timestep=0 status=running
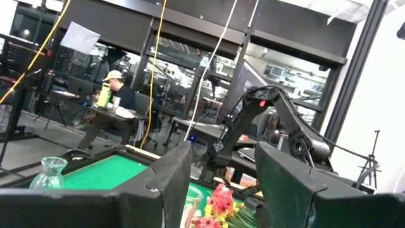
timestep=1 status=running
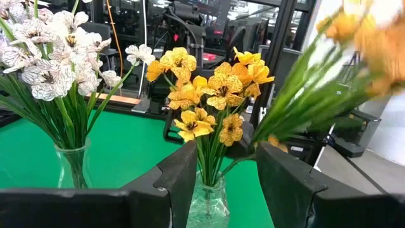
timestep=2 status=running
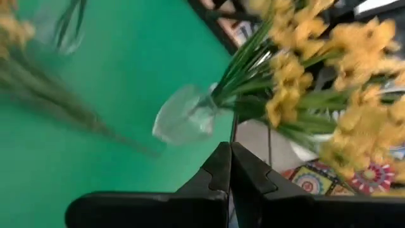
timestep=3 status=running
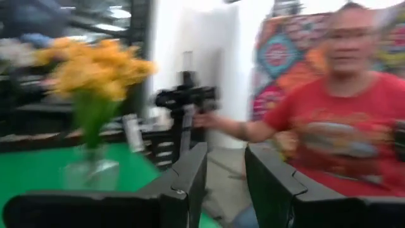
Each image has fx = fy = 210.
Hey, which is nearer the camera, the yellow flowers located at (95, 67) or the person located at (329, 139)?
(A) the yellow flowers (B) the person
A
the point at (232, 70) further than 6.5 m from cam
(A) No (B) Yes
A
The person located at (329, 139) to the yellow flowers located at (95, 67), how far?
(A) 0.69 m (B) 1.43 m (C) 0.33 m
A
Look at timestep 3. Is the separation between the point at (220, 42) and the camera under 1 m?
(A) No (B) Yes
A
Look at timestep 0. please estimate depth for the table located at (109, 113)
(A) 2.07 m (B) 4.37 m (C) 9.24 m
A
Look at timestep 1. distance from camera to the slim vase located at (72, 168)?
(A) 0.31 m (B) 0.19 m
A
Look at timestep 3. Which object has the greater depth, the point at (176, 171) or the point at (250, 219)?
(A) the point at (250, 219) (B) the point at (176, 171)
A
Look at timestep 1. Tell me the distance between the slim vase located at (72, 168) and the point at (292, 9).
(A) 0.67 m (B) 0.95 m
A
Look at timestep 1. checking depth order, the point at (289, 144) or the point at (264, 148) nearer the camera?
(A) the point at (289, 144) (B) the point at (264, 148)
B
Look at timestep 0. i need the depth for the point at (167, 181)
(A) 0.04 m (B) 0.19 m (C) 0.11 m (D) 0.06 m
D
